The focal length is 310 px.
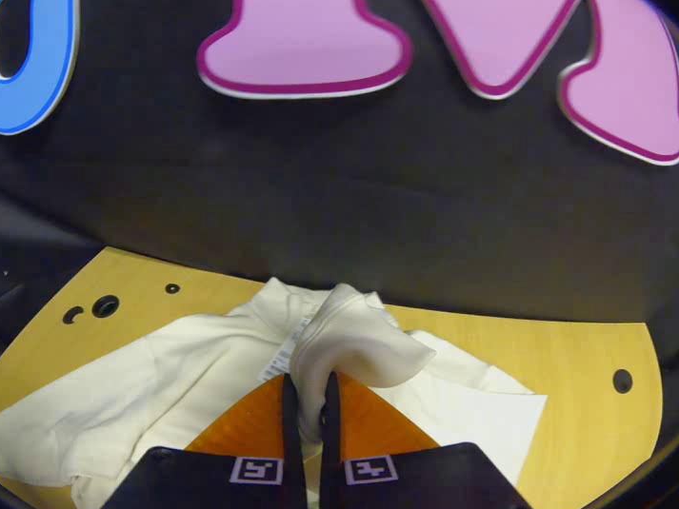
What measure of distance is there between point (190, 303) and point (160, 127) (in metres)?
0.312

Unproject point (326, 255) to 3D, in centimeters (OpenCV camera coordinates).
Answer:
(-1.5, 0.1, 35.3)

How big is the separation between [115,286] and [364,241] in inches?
17.14

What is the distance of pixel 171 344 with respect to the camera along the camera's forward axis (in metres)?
0.330

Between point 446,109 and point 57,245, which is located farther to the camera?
point 57,245

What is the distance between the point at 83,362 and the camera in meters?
0.296

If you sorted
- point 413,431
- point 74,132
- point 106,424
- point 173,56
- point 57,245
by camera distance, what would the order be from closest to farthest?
point 413,431 < point 173,56 < point 74,132 < point 106,424 < point 57,245

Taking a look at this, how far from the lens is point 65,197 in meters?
0.285

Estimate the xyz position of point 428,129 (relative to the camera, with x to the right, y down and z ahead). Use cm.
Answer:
(6.2, -9.3, 18.4)

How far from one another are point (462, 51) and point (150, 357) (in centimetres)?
44.7

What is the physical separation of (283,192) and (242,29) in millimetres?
164

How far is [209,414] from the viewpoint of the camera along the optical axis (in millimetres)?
270

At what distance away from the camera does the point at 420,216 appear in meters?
0.266

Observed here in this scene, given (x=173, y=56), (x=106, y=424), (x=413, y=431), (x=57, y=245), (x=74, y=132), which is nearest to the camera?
(x=413, y=431)

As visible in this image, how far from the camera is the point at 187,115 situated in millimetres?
190

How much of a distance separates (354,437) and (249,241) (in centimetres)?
30.2

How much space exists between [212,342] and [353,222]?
24.7cm

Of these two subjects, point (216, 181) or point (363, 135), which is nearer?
point (363, 135)

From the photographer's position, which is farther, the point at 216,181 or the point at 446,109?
the point at 216,181

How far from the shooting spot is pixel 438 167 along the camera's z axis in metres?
0.213

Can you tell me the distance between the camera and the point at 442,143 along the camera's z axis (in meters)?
0.192

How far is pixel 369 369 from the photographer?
6.02 inches

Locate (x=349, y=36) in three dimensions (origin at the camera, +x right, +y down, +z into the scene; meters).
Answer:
(0.010, -0.133, 0.126)
